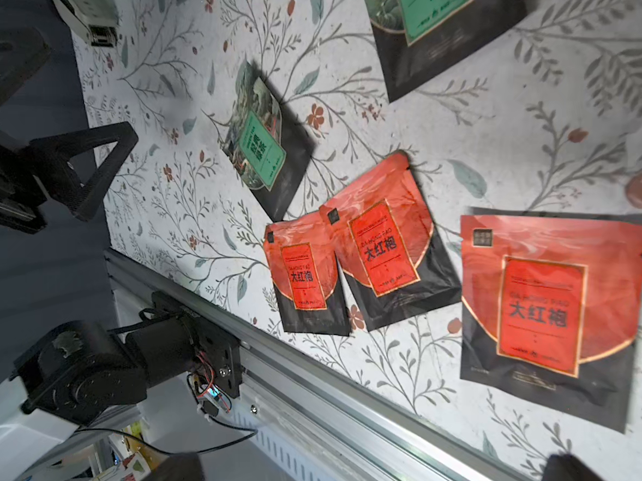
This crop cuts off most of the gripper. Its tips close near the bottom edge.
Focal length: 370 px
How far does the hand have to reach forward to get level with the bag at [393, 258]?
138 mm
